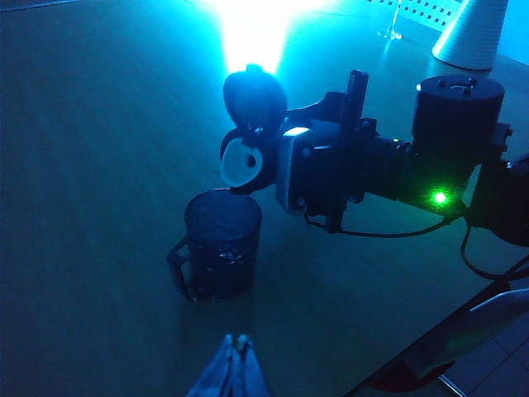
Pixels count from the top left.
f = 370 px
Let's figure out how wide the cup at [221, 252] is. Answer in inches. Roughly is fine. Approx. 3 in.
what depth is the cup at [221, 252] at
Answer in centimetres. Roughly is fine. Approx. 37 cm.
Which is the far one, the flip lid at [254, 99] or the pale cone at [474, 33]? The pale cone.
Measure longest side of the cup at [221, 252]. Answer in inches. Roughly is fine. Approx. 5 in.
